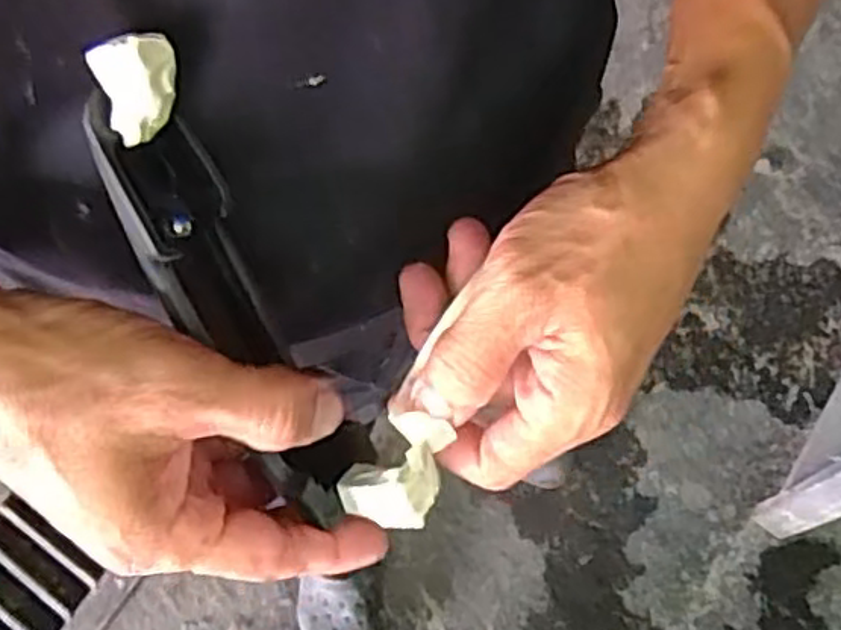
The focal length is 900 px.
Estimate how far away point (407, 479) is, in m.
0.306
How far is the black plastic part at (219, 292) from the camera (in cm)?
29.8
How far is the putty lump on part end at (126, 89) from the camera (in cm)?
24.7
